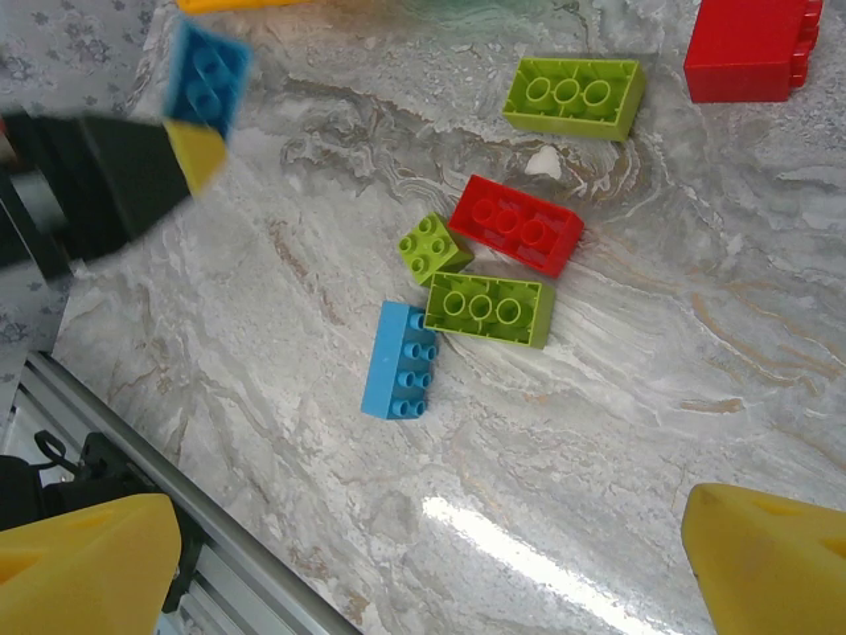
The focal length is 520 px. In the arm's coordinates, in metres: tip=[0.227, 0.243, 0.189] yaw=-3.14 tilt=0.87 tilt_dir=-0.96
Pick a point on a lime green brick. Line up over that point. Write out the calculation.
Lime green brick: at (579, 98)
Where the gripper would land: (643, 466)
Gap right in the image ≈ -0.006 m
Gap up in the image ≈ 0.178 m
Image right, in the arm's axes = (cos(yaw), sin(yaw)) = (cos(-3.14), sin(-3.14)) = (-1.000, -0.002)
Image up, in the arm's axes = (-sin(yaw), cos(yaw)) = (0.002, -1.000)
Move = gap right · image right + gap up · image up = -0.006 · (-1.000, -0.002) + 0.178 · (0.002, -1.000) = (0.006, -0.178) m
Target = tip + move = (0.227, 0.243) + (0.006, -0.178) = (0.233, 0.065) m
Distance to move = √(0.006² + (-0.178)²) = 0.178 m
Lined up before the move (within 0.02 m)? 0.178 ≥ 0.02, so no
